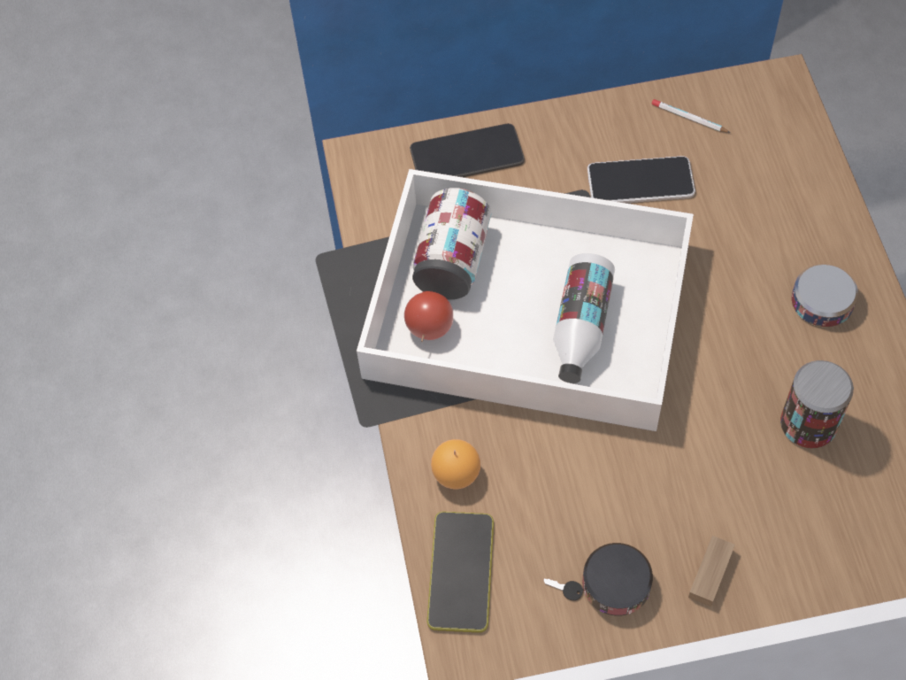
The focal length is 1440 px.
### Depth of the jar at column 451, row 243 from the viewer?
195 centimetres

### The spot at column 296, row 259 and the phone at column 460, row 572: which of them is farther from the lens?
The spot at column 296, row 259

### Tell me the distance between the key at column 567, row 589 and the jar at column 451, row 243.
49 centimetres

### How far does the camera sit from the can at column 816, row 404?
179 centimetres

